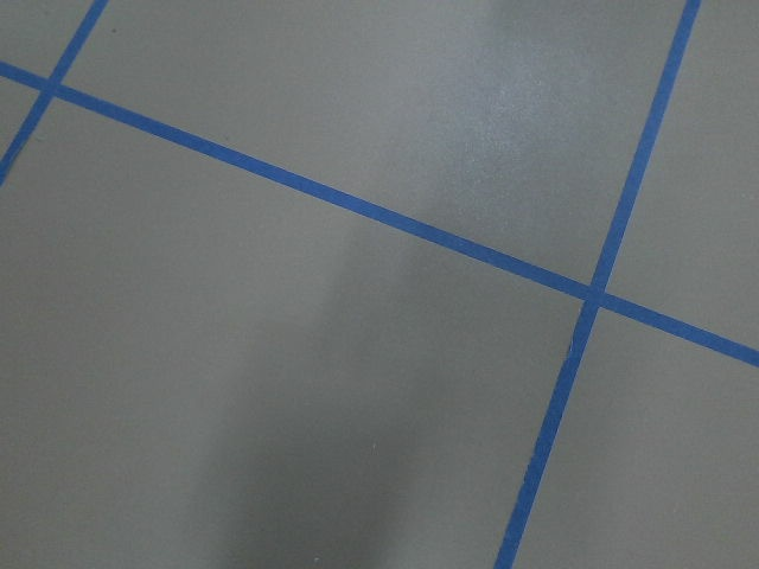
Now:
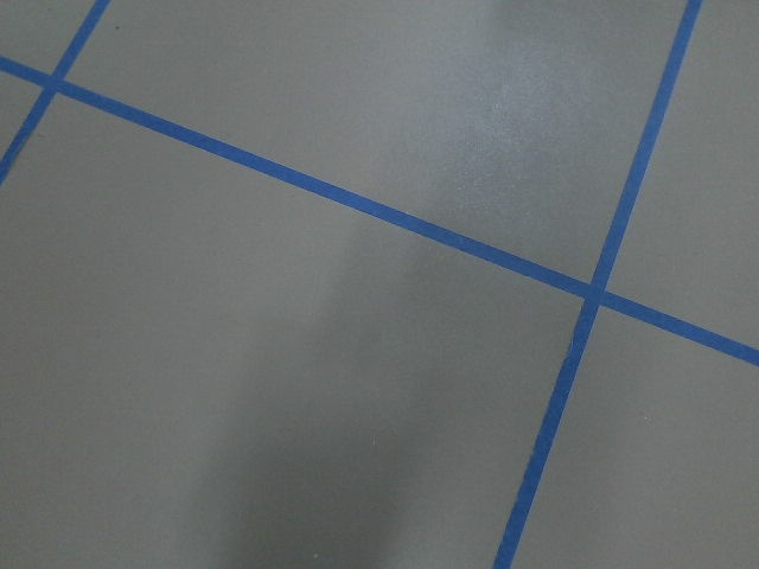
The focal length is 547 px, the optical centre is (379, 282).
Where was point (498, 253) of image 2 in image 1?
[497, 255]
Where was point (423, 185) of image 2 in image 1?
[422, 187]
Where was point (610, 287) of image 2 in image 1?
[609, 289]
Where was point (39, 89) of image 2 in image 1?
[36, 93]
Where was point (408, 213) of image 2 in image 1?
[407, 216]
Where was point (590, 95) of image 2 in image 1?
[588, 96]
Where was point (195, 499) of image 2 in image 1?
[195, 503]
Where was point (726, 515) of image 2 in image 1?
[726, 516]
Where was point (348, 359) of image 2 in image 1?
[347, 362]
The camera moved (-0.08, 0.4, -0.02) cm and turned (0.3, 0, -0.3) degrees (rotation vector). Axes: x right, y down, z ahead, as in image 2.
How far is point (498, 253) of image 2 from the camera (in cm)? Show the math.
In image 1: (497, 255)
Lens distortion: small
Without the rotation = (497, 255) rotated by (-0.3, 0, 0.3) degrees = (497, 258)
Disparity in y = 258 - 253 = 5 px, too small to triangulate
Estimated depth ≈ 36.6 cm
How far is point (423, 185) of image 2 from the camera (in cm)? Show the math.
In image 1: (422, 187)
Lens distortion: small
Without the rotation = (422, 187) rotated by (-0.3, 0, 0.3) degrees = (422, 190)
Disparity in y = 190 - 185 = 5 px, too small to triangulate
Estimated depth ≈ 37.5 cm
